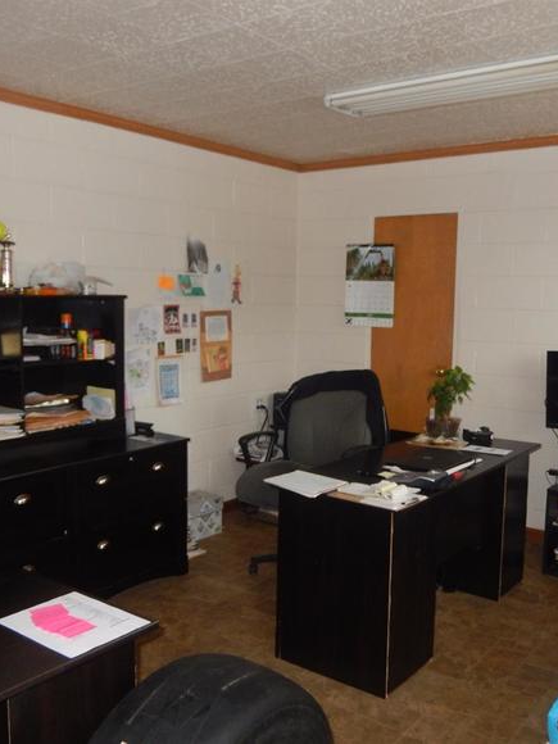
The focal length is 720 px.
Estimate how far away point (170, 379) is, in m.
4.39
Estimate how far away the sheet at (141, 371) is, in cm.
429.2
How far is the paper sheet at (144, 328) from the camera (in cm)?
419.4
